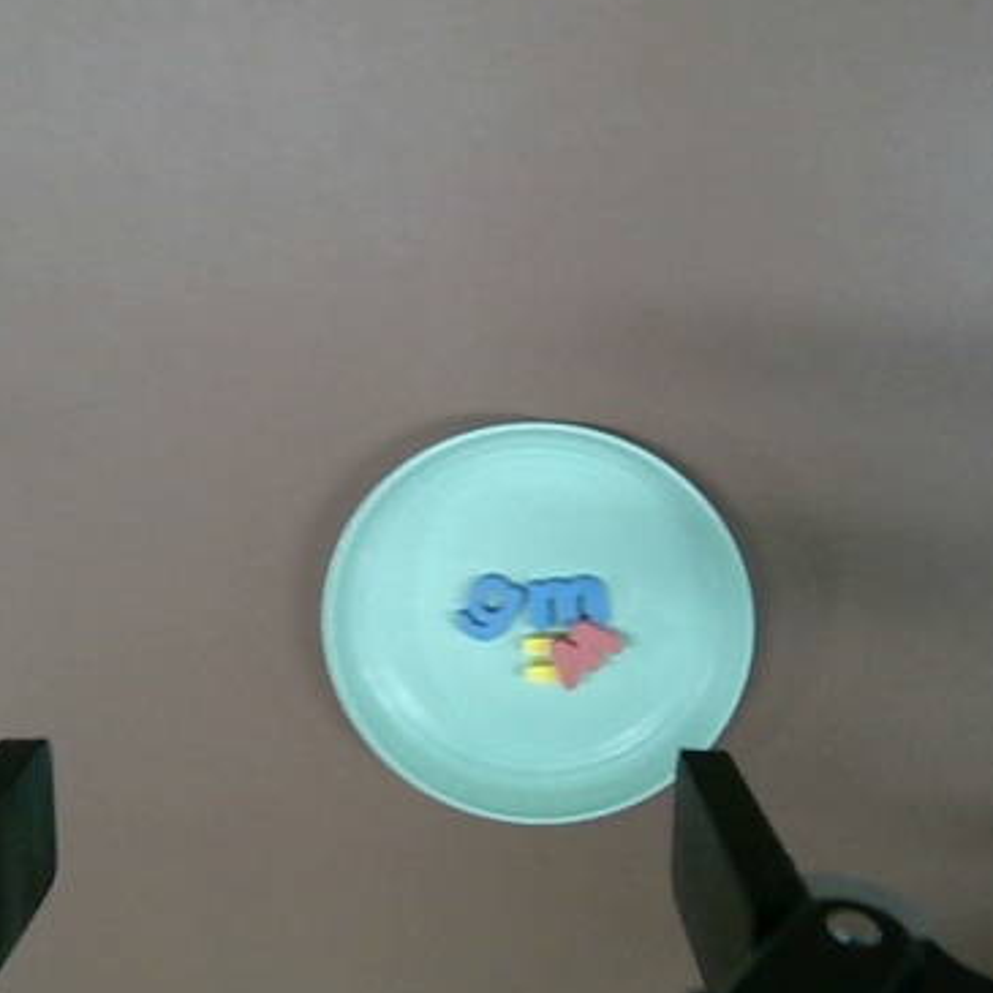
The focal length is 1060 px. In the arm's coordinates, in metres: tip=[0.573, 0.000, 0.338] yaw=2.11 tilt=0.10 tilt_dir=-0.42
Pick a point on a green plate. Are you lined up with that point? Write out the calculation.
Green plate: pixel (572, 520)
Where the gripper would land: (470, 436)
Error right in the image ≈ 0.047 m
Error up in the image ≈ -0.046 m
Image right, in the arm's axes = (cos(yaw), sin(yaw)) = (cos(2.11), sin(2.11)) = (-0.513, 0.858)
Image up, in the arm's axes = (-sin(yaw), cos(yaw)) = (-0.858, -0.513)
Move = error right × image right + error up × image up = 0.047 × (-0.513, 0.858) + (-0.046) × (-0.858, -0.513) = (0.015, 0.064) m
Goal = tip + move = (0.573, 0.000) + (0.015, 0.064) = (0.588, 0.064) m
Length of the move = √(0.015² + 0.064²) = 0.066 m
Lined up (within 0.02 m)? 0.066 ≥ 0.02, so no
